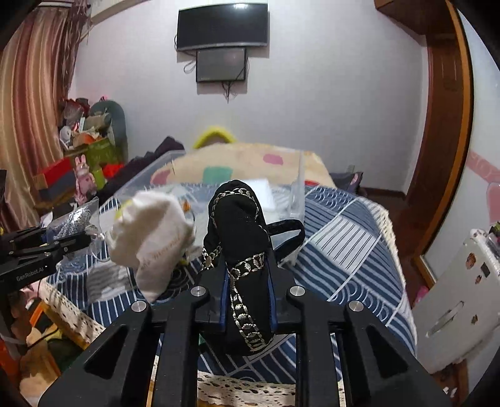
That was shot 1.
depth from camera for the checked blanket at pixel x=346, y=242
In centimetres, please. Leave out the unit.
22.4
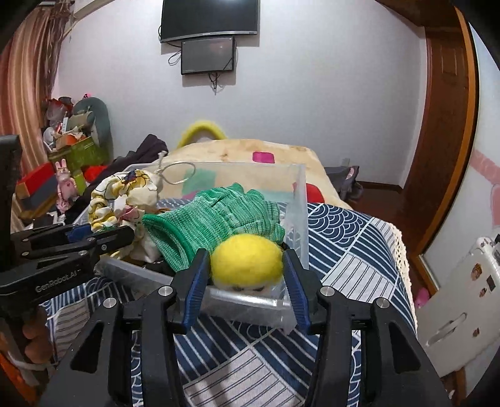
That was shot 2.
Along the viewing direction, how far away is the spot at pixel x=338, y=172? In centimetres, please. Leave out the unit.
142.9
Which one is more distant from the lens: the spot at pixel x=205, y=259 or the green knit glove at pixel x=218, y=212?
green knit glove at pixel x=218, y=212
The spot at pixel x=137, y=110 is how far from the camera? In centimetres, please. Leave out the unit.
129.5
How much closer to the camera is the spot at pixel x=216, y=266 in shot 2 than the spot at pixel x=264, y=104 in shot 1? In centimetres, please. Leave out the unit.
128.1
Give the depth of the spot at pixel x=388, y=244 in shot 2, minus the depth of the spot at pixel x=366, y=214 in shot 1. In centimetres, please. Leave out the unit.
-5.3
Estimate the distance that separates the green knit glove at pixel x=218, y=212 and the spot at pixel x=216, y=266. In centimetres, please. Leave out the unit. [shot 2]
4.4
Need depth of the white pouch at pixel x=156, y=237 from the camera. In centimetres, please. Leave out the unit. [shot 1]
16.6
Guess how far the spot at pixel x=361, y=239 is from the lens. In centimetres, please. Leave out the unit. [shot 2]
20.4
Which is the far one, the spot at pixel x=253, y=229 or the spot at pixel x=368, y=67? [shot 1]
spot at pixel x=368, y=67
